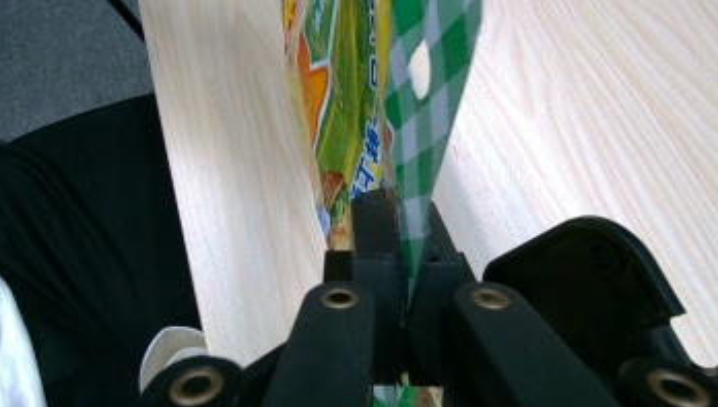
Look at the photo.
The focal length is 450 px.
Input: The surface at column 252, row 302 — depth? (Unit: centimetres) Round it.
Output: I'd estimate 26 centimetres.
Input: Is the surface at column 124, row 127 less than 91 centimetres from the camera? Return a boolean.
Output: true
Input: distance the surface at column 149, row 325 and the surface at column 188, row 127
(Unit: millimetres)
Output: Estimated: 178 millimetres.
